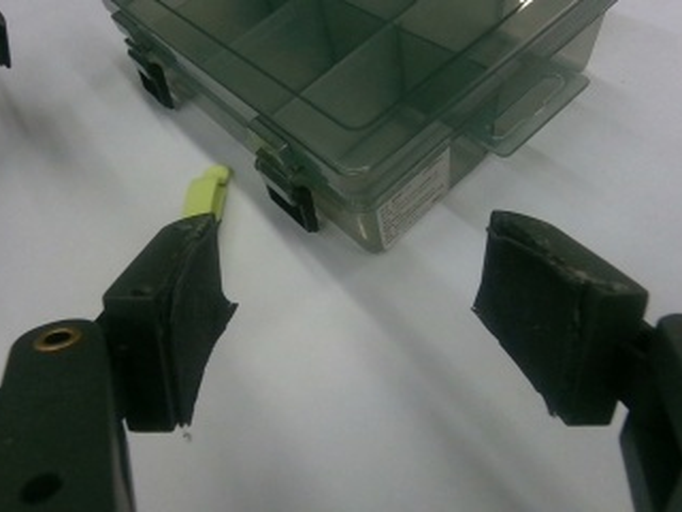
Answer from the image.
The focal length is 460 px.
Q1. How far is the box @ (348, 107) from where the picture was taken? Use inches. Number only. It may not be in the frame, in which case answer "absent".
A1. 5.9

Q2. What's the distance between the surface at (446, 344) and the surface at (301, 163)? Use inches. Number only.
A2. 3.0

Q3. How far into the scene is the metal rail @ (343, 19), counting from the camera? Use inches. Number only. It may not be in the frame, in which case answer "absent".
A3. absent

